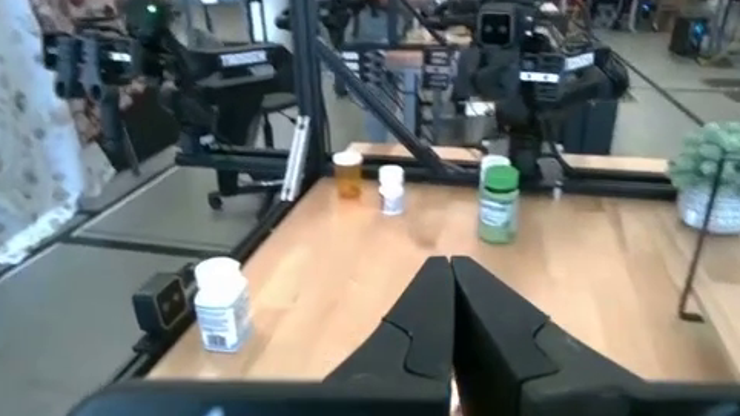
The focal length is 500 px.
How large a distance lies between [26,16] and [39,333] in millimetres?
1257

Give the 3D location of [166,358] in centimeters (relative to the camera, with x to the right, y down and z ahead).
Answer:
(-18.8, 13.9, 46.3)

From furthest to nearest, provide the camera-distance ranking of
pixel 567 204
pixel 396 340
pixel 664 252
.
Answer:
pixel 567 204 > pixel 664 252 > pixel 396 340

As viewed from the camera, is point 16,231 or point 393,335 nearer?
point 393,335

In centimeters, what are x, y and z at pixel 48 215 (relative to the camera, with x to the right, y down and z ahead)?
(-135.3, 3.2, 212.3)

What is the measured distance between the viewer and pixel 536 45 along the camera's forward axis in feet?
2.07

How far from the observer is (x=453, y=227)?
26.95 inches

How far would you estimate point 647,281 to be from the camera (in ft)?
1.84

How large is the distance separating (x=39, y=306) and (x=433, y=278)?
203.1 centimetres

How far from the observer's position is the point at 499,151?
0.83 m

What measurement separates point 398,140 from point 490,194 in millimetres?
228

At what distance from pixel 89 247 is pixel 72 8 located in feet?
3.45

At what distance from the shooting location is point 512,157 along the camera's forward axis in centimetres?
79.5

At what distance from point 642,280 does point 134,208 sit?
2.28 meters

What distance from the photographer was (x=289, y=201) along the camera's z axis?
0.77 m

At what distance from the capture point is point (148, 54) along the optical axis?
2.508ft

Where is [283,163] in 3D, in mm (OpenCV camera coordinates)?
(-146, -76, 844)

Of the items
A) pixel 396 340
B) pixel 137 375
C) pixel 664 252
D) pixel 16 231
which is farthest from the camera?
pixel 16 231

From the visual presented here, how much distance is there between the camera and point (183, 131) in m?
0.89

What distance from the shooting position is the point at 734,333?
40.6cm

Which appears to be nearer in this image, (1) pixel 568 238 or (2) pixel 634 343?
(2) pixel 634 343

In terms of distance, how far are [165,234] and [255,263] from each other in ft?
5.50

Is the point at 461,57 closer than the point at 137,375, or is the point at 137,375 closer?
the point at 137,375
